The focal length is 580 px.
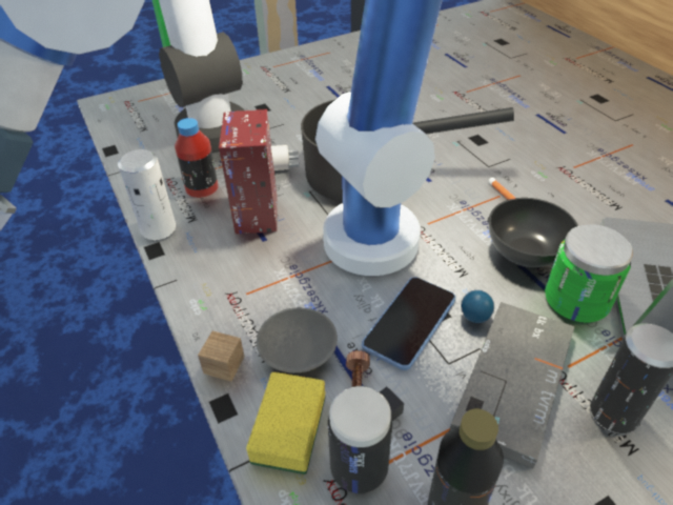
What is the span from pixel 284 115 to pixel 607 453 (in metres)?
0.809

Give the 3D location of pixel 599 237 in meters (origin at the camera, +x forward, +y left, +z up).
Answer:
(0.720, -0.327, 0.019)

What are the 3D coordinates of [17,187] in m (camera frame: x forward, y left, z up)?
(2.082, 1.144, 0.232)

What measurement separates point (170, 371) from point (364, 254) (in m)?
0.895

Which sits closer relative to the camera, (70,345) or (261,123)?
(261,123)

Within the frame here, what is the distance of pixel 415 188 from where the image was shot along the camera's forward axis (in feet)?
2.475

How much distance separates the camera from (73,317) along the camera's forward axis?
164.3 centimetres

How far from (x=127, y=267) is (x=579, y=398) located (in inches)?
56.89

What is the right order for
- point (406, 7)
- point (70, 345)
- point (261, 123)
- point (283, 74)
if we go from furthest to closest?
point (70, 345) > point (283, 74) > point (261, 123) > point (406, 7)

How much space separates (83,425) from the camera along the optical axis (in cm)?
139.8

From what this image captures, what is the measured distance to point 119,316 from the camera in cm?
164.3

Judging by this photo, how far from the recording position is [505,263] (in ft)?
2.742

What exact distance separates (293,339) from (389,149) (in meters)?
0.265

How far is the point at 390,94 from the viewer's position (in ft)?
2.181

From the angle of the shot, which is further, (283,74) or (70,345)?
(70,345)

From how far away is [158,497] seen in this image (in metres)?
1.270

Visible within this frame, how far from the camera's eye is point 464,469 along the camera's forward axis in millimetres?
488

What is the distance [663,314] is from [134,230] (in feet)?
2.404

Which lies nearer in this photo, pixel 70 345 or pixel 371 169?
pixel 371 169

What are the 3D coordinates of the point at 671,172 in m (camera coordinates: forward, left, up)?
(0.984, -0.567, 0.136)

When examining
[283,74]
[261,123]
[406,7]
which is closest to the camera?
[406,7]

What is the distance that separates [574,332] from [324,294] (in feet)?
1.082

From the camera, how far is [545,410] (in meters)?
0.643
